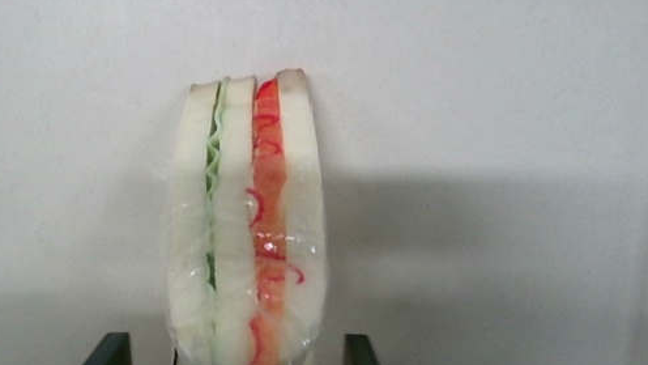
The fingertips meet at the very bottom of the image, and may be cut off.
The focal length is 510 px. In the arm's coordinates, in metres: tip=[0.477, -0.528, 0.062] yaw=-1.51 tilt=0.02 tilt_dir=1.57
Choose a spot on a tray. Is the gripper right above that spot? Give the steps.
Tray: pixel (502, 72)
Where the gripper would land: (240, 352)
Offset right in the image ≈ 0.103 m
Offset up in the image ≈ 0.091 m
Image right, in the arm's axes = (cos(yaw), sin(yaw)) = (cos(-1.51), sin(-1.51)) = (0.061, -0.998)
Image up, in the arm's axes = (-sin(yaw), cos(yaw)) = (0.998, 0.061)
Move = offset right × image right + offset up × image up = 0.103 × (0.061, -0.998) + 0.091 × (0.998, 0.061) = (0.097, -0.097) m
New position = tip + move = (0.477, -0.528) + (0.097, -0.097) = (0.574, -0.625) m
Distance to move = √(0.097² + (-0.097)²) = 0.137 m
Lined up (within 0.02 m)? 0.137 ≥ 0.02, so no
